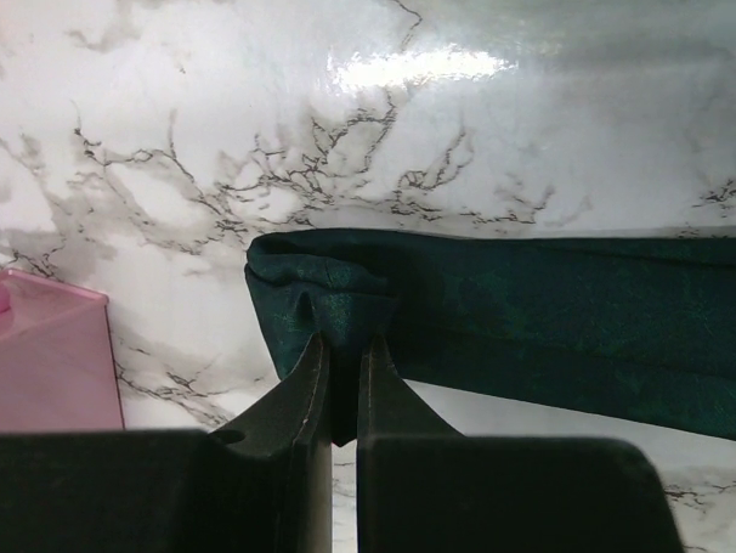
When point (706,235) and point (457,473) are compared by camera distance, the farther is point (706,235).
As the crow flies, point (360,30) to point (442,187) is six centimetres.
When point (316,466) and point (442,187) are compared by camera distance, the farther is point (442,187).
